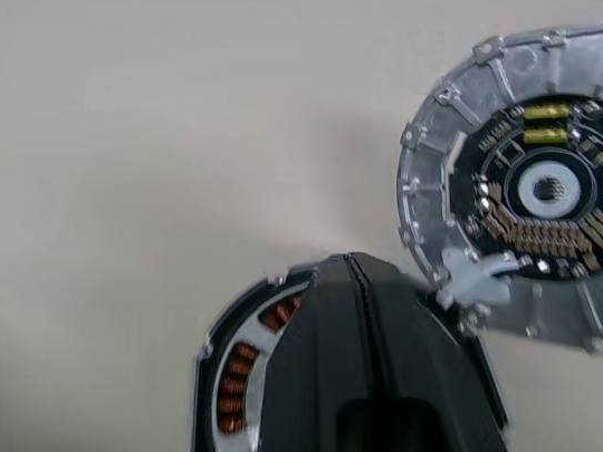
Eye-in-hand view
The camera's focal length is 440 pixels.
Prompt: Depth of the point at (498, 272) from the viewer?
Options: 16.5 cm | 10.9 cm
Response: 10.9 cm

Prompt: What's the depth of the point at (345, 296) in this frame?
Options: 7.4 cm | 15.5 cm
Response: 7.4 cm

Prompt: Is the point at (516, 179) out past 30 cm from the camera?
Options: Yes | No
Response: No

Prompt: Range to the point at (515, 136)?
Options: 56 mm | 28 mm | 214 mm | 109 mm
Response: 109 mm

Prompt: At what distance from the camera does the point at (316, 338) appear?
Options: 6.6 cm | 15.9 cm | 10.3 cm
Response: 6.6 cm

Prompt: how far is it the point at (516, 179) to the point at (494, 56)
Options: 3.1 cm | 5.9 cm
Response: 3.1 cm

